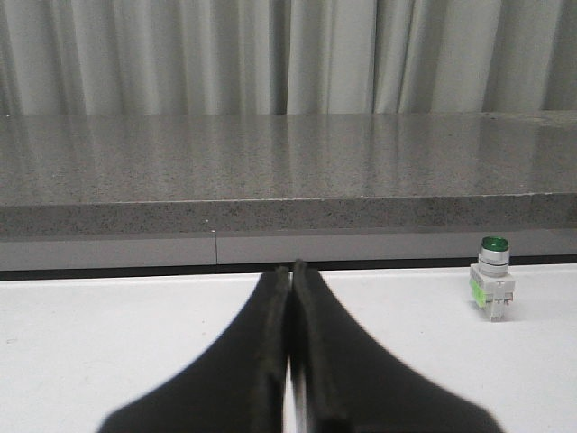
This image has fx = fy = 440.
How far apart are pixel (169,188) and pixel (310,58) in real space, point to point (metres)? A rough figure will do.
approx 0.65 metres
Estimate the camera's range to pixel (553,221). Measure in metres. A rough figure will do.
Maybe 0.53 metres.
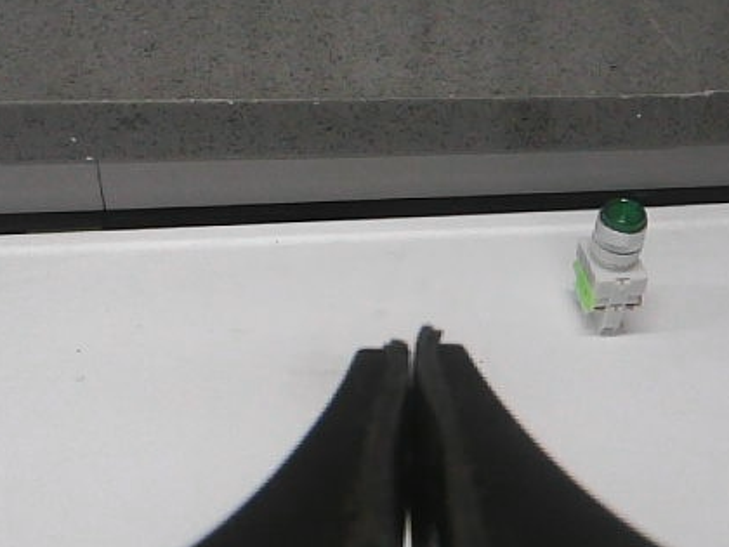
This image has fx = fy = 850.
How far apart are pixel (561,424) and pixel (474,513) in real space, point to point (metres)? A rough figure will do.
approx 0.39 metres
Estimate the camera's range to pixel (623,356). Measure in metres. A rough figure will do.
Maybe 0.48 metres.
